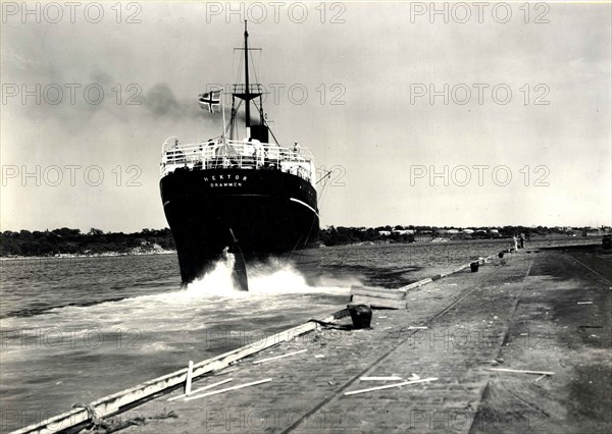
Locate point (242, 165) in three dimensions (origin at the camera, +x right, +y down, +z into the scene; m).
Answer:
(-3.11, -2.51, 25.20)

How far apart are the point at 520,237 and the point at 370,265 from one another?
2787cm

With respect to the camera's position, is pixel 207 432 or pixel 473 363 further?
pixel 473 363

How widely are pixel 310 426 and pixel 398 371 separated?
2.52 meters

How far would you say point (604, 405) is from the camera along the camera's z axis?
5.67 m

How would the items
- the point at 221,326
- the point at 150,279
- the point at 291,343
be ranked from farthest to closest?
the point at 150,279, the point at 221,326, the point at 291,343

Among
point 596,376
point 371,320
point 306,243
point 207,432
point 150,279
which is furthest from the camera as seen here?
point 150,279

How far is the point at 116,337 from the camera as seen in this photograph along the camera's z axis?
15086 millimetres

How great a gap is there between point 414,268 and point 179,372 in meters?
46.1

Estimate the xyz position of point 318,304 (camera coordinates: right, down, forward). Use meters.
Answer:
(0.53, 3.65, 21.62)

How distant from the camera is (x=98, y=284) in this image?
4269cm

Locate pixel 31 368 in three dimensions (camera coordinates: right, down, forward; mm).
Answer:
(-6102, 3362, 11469)

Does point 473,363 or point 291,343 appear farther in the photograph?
point 291,343

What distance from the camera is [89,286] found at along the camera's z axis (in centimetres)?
4047

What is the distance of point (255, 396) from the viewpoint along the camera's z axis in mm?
6727

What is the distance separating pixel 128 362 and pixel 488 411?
28.3 ft

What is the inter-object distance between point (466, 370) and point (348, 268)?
159 ft

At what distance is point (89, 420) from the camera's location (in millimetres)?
6211

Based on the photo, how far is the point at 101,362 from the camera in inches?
467

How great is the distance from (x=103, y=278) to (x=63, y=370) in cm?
4381

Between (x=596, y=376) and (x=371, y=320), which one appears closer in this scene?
(x=596, y=376)

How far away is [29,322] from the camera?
19.5 metres

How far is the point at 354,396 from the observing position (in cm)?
644
